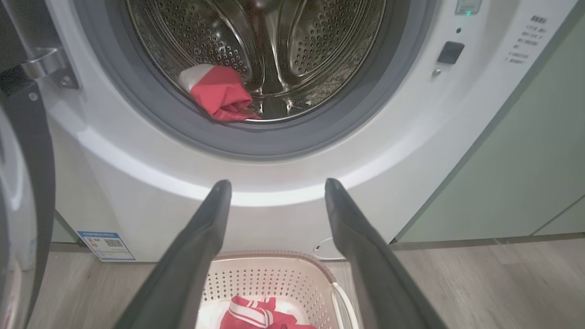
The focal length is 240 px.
Depth estimate for point 496,308, please. No need to be exact.
Looks like 56 centimetres.

I need the actual distance from point 288,283 to point 73,295, not the on-screen one. No need to be exact.
I'd say 45 centimetres.

If I'm looking through this camera, how far away is point 76,297? No need to be exact.
The camera is 45 centimetres from point 76,297.

Give me the depth of point 288,283. No need to be exact.
Its depth is about 47 centimetres.

Checking: how far is point 284,266 from my camera right now? No need to be exact.
The depth is 44 centimetres.

distance camera point 454,123
No need to be exact.
It's 31 centimetres away.

